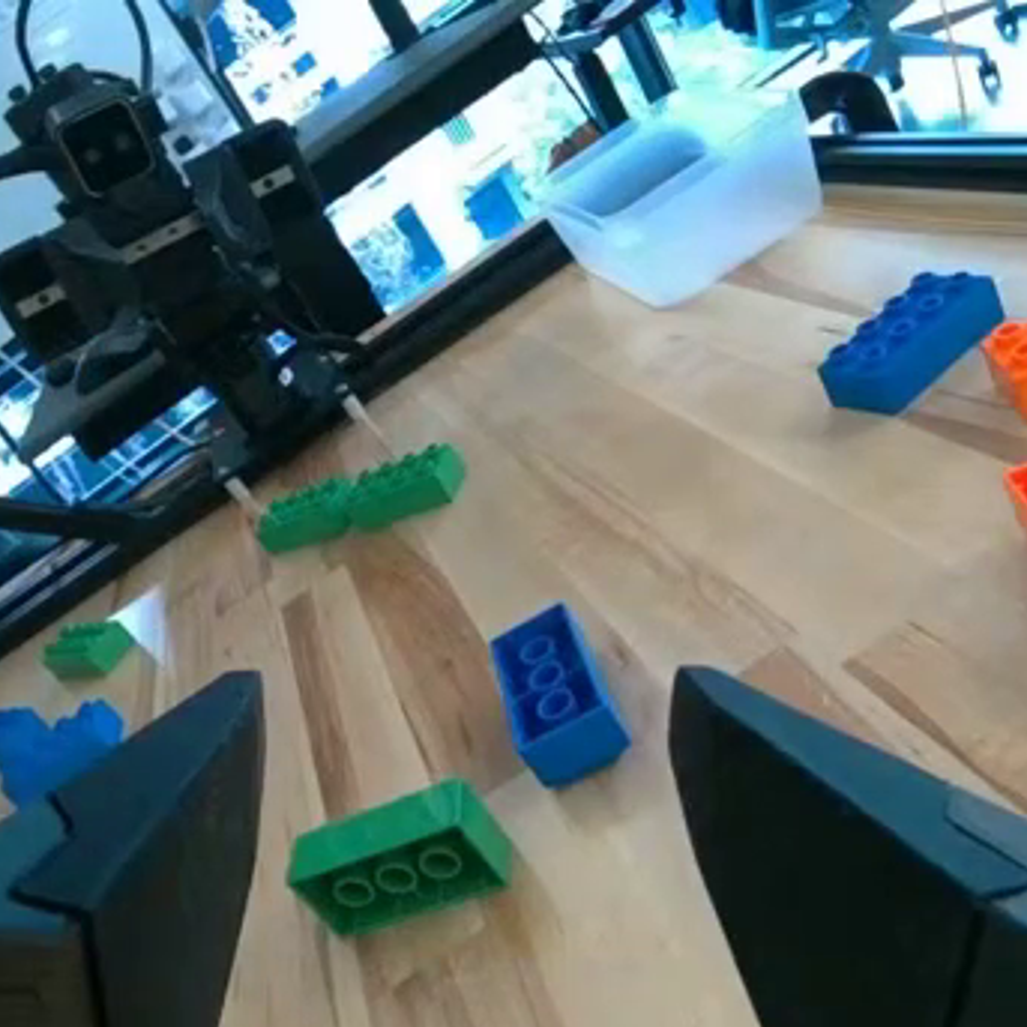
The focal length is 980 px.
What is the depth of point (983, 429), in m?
0.34
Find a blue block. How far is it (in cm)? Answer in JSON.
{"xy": [552, 690], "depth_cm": 32.4}
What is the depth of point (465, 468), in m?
0.55
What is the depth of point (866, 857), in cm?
6.9
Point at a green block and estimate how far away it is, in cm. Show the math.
Location: (399, 848)
Edge pixels: (299, 897), (499, 825)
Size in the image = sqrt((499 - 299)^2 + (897 - 825)^2) = 213 px
True size ≈ 6.9 cm
Depth = focal length * true size / size in the image = 980 * 6.9 / 213 = 31.7 cm
